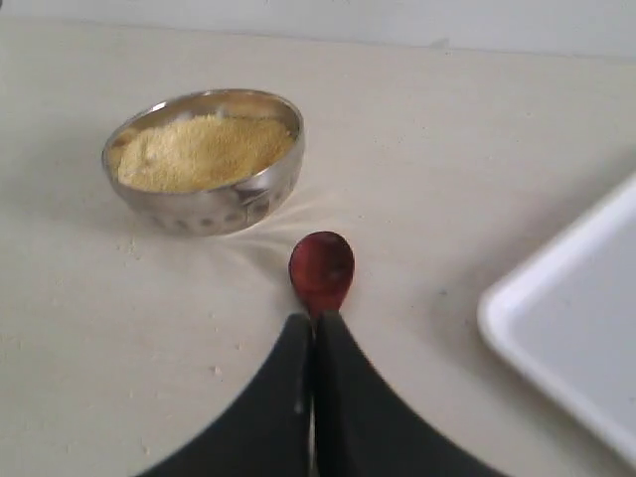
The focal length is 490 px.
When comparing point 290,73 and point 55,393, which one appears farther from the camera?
point 290,73

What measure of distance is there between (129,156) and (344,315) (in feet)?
0.640

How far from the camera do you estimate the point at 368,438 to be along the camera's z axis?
68 millimetres

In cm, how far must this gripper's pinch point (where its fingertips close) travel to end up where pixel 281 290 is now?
19.8

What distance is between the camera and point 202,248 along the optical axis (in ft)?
1.162

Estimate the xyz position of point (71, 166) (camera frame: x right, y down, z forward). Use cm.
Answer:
(-22.6, -4.7, 45.6)

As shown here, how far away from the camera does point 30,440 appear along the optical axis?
251mm

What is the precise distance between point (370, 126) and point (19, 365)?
0.330 metres

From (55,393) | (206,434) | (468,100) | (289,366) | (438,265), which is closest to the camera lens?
(206,434)

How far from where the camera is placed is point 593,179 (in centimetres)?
37.0

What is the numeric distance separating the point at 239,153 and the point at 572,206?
24.3 centimetres

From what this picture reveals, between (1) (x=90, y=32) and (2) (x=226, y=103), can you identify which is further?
(1) (x=90, y=32)

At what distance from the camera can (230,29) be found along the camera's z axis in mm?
677

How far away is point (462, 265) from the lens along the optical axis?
0.318m

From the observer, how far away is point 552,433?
232mm

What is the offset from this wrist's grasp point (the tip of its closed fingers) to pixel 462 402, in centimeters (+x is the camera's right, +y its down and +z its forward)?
(7.4, 6.1, 12.8)

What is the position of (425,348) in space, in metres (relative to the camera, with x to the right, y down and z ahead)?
(0.061, 0.073, 0.274)

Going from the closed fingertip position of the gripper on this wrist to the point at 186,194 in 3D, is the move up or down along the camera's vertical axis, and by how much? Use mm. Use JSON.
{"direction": "up", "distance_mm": 46}

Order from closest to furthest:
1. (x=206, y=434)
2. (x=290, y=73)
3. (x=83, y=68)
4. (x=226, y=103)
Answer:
(x=206, y=434) < (x=226, y=103) < (x=290, y=73) < (x=83, y=68)

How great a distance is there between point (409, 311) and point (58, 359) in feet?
0.686

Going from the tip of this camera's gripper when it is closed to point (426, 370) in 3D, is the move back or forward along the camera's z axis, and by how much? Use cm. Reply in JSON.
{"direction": "forward", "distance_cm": 14.4}

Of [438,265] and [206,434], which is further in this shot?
[438,265]

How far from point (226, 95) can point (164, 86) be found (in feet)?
0.705

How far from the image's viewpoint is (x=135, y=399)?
265 millimetres

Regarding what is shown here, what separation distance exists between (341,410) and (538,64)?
0.537m

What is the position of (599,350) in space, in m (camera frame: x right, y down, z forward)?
(0.151, 0.070, 0.263)

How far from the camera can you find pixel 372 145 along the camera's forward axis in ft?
1.427
